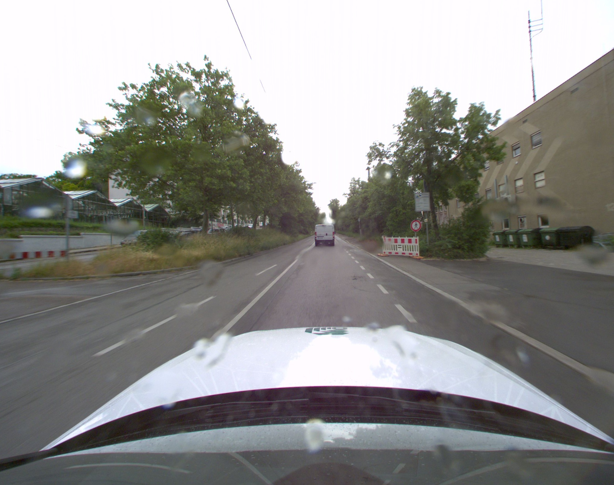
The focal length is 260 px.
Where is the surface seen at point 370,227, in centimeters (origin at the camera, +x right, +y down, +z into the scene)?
(840, -203, 3335)

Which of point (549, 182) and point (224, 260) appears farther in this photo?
point (549, 182)

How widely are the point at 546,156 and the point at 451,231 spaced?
10.9 meters

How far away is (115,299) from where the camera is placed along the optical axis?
7.07 meters

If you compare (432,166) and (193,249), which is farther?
(193,249)

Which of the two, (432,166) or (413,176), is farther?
(413,176)

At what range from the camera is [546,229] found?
16.4m

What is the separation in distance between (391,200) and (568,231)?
11744 mm

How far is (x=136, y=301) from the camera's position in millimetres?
6757

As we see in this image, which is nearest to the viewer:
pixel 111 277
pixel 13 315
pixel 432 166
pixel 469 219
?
pixel 13 315

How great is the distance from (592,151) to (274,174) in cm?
2164

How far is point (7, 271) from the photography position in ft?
33.7

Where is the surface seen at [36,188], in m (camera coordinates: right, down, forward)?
(-26.78, -5.35, 27.20)

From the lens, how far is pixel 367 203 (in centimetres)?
2803

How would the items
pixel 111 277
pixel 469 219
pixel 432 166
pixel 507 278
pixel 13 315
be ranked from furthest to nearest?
pixel 432 166, pixel 469 219, pixel 111 277, pixel 507 278, pixel 13 315

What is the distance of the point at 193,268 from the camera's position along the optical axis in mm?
12539

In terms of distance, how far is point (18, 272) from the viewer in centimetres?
1006

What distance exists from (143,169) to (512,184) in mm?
28447

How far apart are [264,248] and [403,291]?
17.5 m

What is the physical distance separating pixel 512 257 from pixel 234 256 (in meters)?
15.4

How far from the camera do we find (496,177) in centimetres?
2277

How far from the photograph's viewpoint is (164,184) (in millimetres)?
19580

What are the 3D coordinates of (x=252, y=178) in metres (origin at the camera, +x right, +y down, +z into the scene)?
(-3.58, -4.21, 17.21)
